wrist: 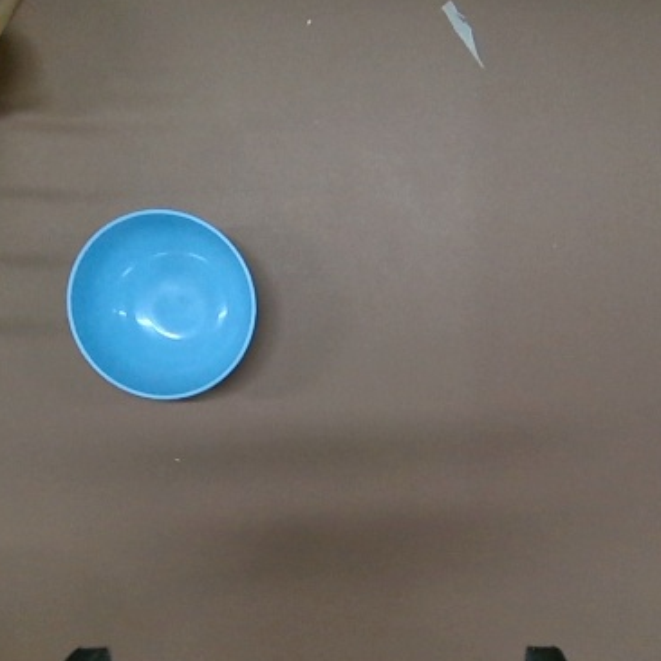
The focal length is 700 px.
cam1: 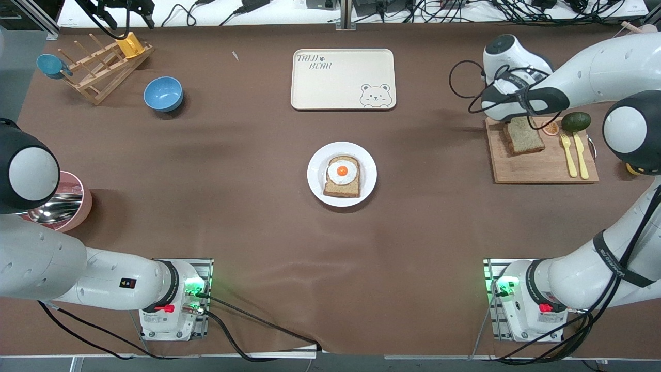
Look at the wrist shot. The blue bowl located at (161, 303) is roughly 14 cm across.
